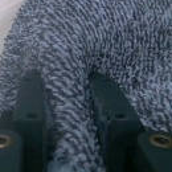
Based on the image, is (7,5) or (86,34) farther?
(7,5)

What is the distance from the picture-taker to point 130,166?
0.251 feet

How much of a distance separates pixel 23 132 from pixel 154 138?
0.105 feet

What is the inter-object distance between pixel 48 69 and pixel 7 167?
44 millimetres

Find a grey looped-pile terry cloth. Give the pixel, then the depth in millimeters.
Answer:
(154,24), 125 millimeters

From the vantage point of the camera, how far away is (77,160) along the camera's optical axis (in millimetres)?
77

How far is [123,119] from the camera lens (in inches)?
2.94

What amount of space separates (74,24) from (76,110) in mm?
44

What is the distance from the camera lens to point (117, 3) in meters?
0.126

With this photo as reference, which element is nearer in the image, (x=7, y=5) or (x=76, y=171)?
(x=76, y=171)

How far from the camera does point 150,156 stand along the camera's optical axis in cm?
6.7

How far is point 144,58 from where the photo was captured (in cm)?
11.7

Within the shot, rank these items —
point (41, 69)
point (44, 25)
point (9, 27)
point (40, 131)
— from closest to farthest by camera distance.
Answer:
point (40, 131)
point (41, 69)
point (44, 25)
point (9, 27)

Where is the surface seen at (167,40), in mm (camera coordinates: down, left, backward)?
(-19, -32, -122)

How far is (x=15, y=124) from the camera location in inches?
2.80

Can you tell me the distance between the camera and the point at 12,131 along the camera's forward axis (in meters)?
0.071

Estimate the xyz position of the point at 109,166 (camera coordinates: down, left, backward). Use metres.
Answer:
(0.021, -0.006, -0.078)

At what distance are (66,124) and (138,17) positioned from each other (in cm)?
6.3
